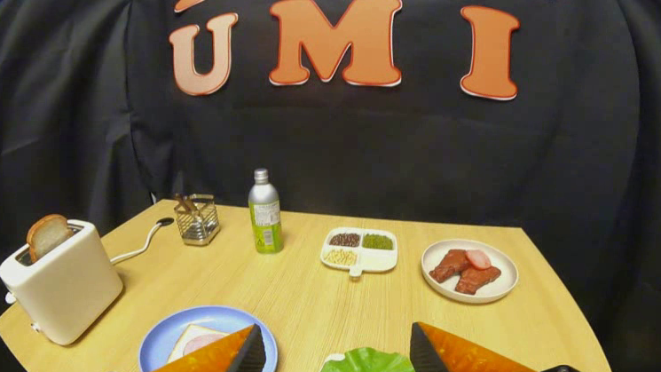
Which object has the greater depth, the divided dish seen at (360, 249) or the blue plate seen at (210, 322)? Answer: The divided dish
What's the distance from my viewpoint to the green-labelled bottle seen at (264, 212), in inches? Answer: Roughly 22.5 in
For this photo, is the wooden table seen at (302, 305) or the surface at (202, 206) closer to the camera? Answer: The wooden table seen at (302, 305)
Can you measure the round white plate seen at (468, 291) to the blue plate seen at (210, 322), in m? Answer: Roughly 0.434 m
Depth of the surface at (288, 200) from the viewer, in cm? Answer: Roughly 93.2 cm
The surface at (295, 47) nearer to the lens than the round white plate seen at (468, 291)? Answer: No
